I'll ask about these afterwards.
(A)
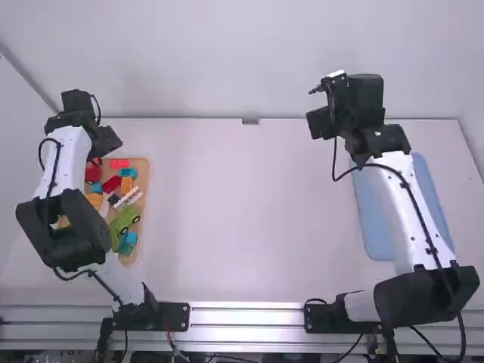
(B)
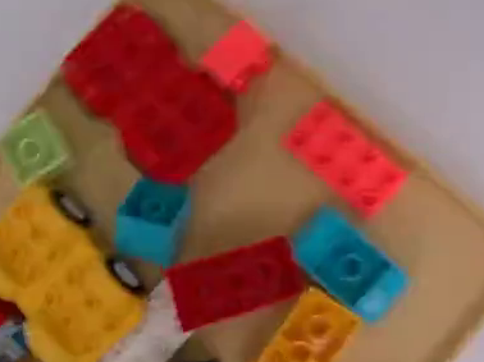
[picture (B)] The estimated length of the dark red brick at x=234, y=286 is 64 mm.
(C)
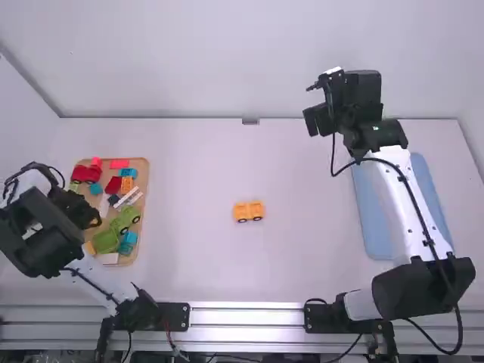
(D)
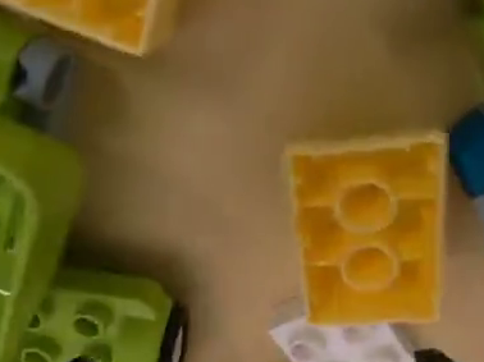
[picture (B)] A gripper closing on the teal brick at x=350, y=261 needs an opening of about 33 mm.
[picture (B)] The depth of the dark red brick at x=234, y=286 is 252 mm.
